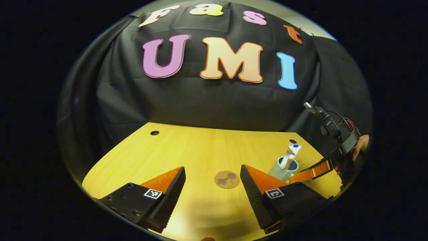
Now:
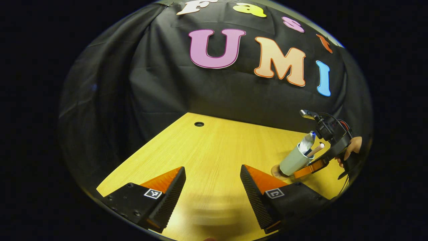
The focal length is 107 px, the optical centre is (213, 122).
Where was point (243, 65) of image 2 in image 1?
[190, 70]
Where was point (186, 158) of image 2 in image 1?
[135, 165]
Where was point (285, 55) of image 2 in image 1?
[235, 52]
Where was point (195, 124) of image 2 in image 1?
[151, 133]
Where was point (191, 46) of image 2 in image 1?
[144, 58]
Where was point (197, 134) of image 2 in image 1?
[151, 142]
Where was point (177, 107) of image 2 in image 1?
[138, 118]
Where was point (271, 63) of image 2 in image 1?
[218, 63]
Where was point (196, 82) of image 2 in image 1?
[149, 92]
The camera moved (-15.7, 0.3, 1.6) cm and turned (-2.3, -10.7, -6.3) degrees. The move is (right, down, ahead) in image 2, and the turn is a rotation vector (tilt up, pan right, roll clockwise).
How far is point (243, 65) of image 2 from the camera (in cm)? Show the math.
In image 1: (190, 70)
Lens distortion: too large to triangulate
Estimated depth ≈ 48.8 cm
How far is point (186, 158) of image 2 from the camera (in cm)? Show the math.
In image 1: (135, 165)
Lens distortion: too large to triangulate
Estimated depth ≈ 32.8 cm
